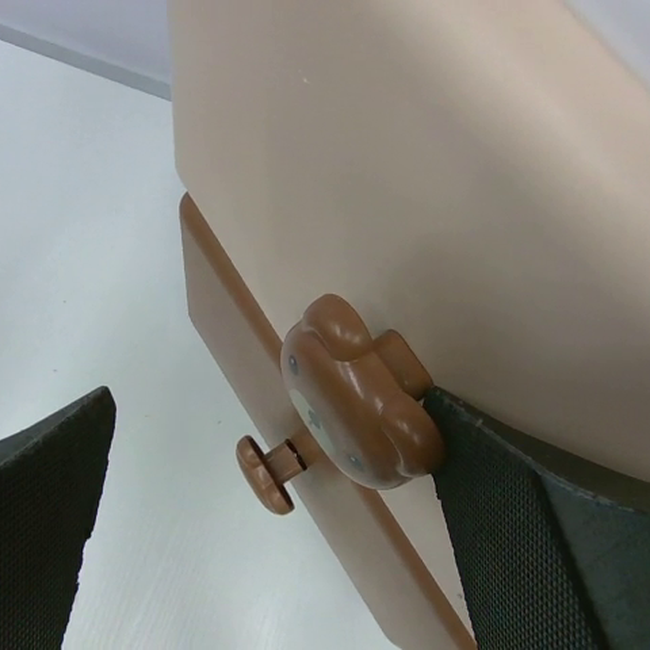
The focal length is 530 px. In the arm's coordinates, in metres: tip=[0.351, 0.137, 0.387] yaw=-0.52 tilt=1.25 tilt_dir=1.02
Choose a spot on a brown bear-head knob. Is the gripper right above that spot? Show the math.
Brown bear-head knob: at (354, 385)
Where the gripper would land: (226, 498)
Offset right in the picture: about 0.020 m
Offset up in the picture: about 0.000 m
Picture right, in the arm's axes = (cos(yaw), sin(yaw)) = (cos(-0.52), sin(-0.52)) = (0.868, -0.497)
Picture up, in the arm's axes = (-sin(yaw), cos(yaw)) = (0.497, 0.868)
Move = offset right * picture right + offset up * picture up = 0.020 * (0.868, -0.497) + 0.000 * (0.497, 0.868) = (0.017, -0.010) m
New position = tip + move = (0.351, 0.137) + (0.017, -0.010) = (0.368, 0.127) m
Length of the move = sqrt(0.017^2 + (-0.010)^2) = 0.01972 m
Lined up (within 0.02 m)? 0.01972 < 0.02, so yes
